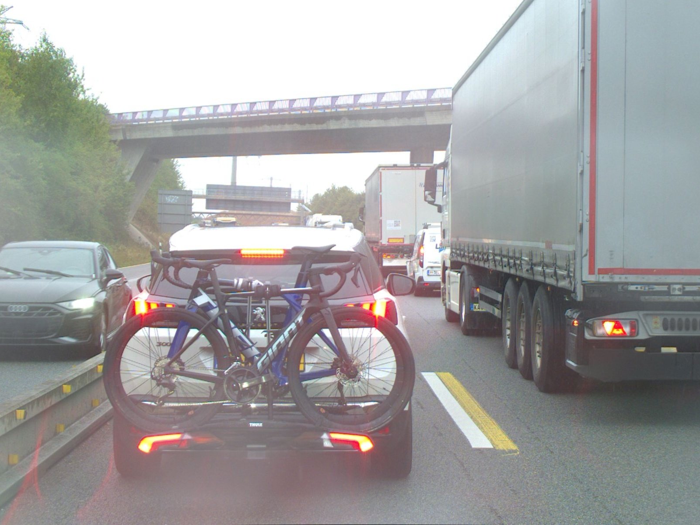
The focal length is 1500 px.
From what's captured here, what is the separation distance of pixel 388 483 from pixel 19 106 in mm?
59273

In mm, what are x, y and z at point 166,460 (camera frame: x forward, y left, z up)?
(7751, 947, -1015)

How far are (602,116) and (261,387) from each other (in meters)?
4.69

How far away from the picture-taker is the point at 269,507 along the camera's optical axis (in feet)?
25.5

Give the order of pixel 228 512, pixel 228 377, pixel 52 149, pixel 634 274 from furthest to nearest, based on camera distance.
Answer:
pixel 52 149 → pixel 634 274 → pixel 228 377 → pixel 228 512

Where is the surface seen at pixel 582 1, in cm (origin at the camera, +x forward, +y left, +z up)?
(1155, -179, 199)

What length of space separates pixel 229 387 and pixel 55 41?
231 feet

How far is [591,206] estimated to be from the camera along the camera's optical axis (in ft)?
37.9

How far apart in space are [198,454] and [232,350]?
0.57 meters

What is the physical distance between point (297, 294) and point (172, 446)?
3.39 feet

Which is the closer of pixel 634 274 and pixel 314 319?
pixel 314 319

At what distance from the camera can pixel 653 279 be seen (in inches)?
452

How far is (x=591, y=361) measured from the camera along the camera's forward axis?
11.6m

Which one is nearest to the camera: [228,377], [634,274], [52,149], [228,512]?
[228,512]

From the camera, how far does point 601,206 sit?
11.3m

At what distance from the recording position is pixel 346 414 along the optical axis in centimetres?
788

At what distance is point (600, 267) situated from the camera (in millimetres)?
11290

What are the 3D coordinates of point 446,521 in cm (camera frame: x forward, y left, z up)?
(788, -50, -135)

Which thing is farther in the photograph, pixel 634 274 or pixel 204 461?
pixel 634 274

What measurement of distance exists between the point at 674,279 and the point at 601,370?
2.94ft

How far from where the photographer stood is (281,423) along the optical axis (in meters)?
7.83

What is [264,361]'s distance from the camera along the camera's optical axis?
8.11 meters

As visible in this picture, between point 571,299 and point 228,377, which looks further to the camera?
point 571,299
